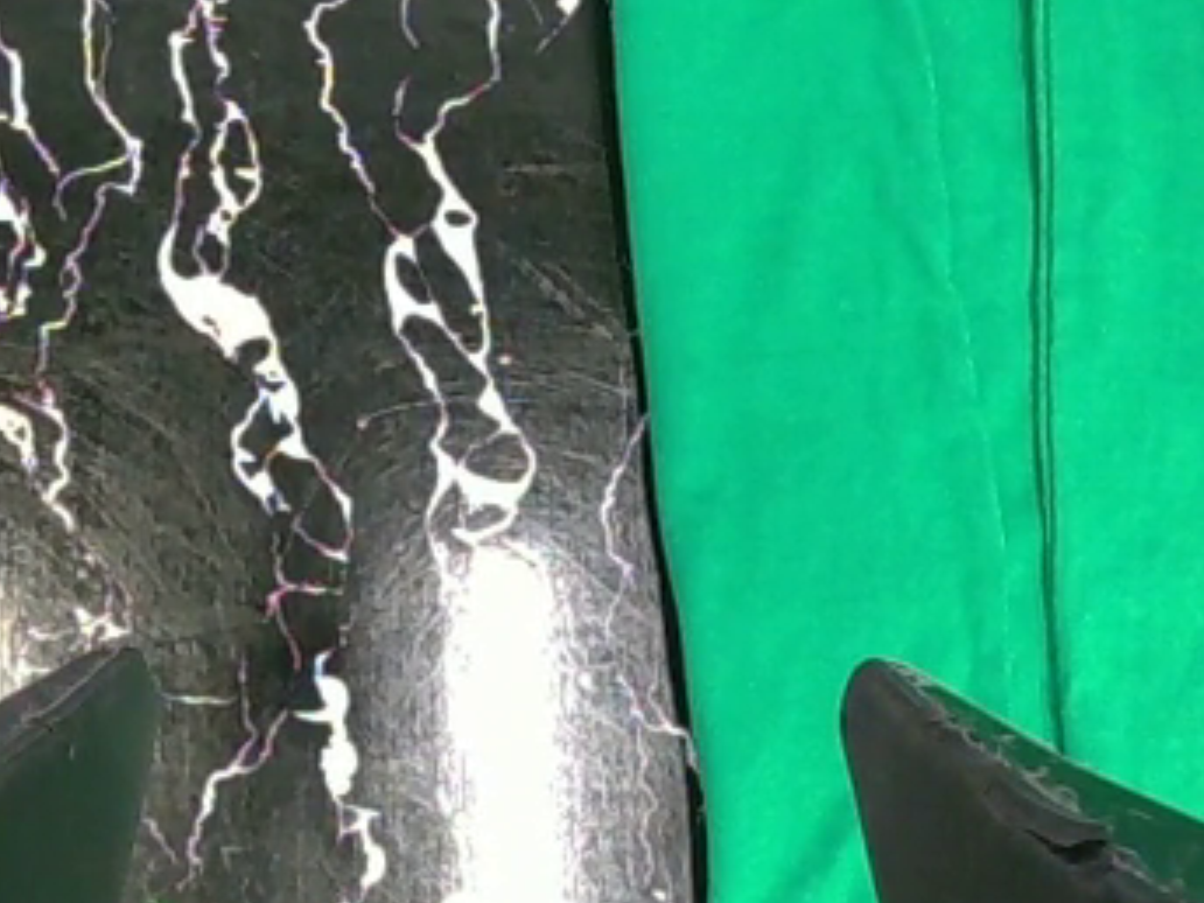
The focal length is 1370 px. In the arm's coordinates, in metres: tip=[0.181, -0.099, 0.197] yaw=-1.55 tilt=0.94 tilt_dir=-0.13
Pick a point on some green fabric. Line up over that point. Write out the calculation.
Green fabric: pixel (1020, 306)
Going straight down, the gripper lands at: (351, 650)
Offset right in the picture ~ 0.180 m
Offset up in the picture ~ 0.094 m
Picture right, in the arm's axes = (cos(yaw), sin(yaw)) = (cos(-1.55), sin(-1.55)) = (0.021, -1.000)
Picture up, in the arm's axes = (-sin(yaw), cos(yaw)) = (1.000, 0.021)
Move = offset right * picture right + offset up * picture up = 0.180 * (0.021, -1.000) + 0.094 * (1.000, 0.021) = (0.098, -0.178) m
Target = tip + move = (0.181, -0.099) + (0.098, -0.178) = (0.279, -0.277) m
Length of the move = sqrt(0.098**2 + (-0.178)**2) = 0.203 m
Lined up before the move (within 0.02 m)? 0.203 >= 0.02, so no
